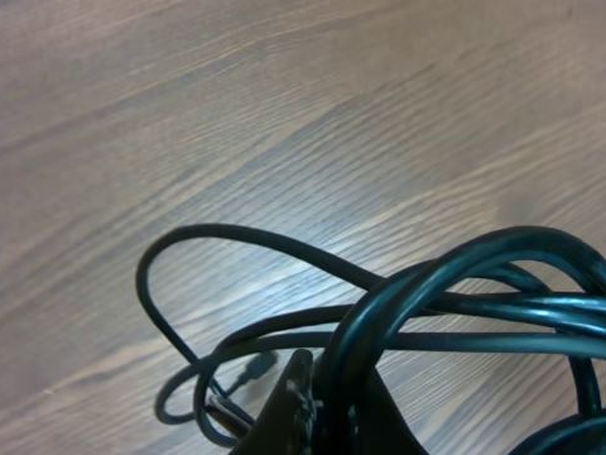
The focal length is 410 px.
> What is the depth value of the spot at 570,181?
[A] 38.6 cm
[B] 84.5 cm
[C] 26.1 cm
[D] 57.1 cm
A
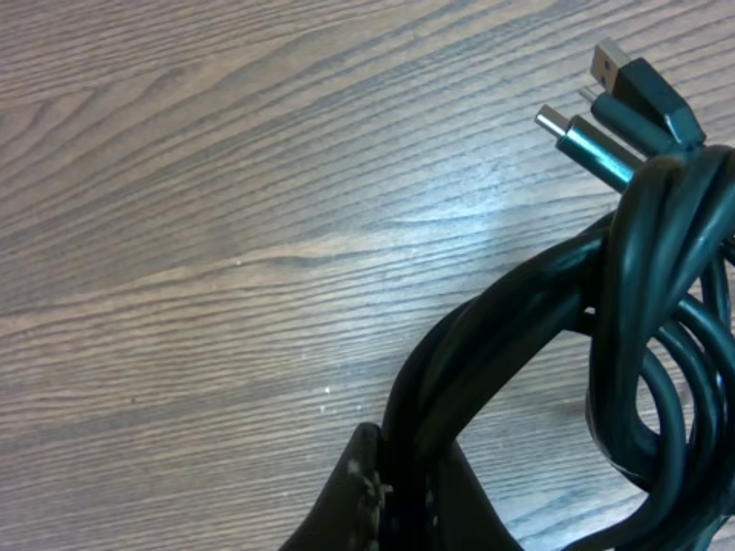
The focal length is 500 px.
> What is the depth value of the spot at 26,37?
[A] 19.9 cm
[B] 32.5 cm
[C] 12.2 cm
B
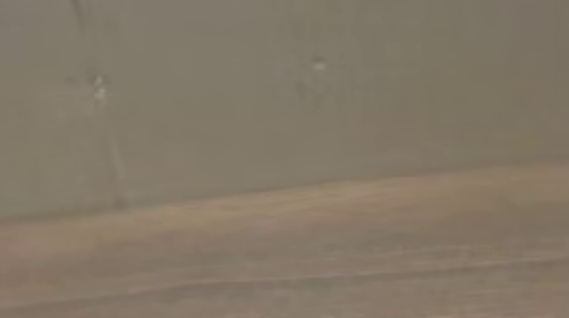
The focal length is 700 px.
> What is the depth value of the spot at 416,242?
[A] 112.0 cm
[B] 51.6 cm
B
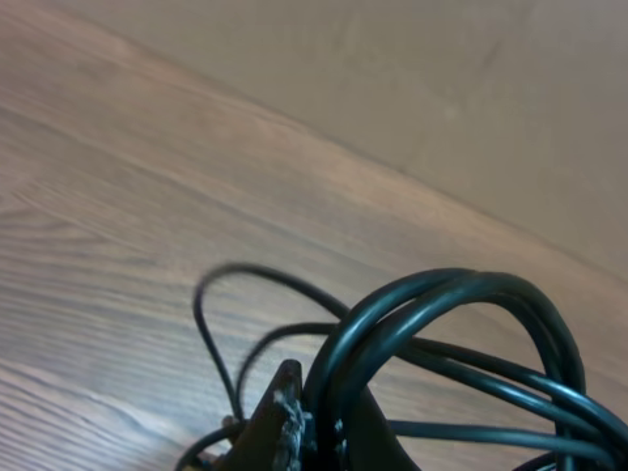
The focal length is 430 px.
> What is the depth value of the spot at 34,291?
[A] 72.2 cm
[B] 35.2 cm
B
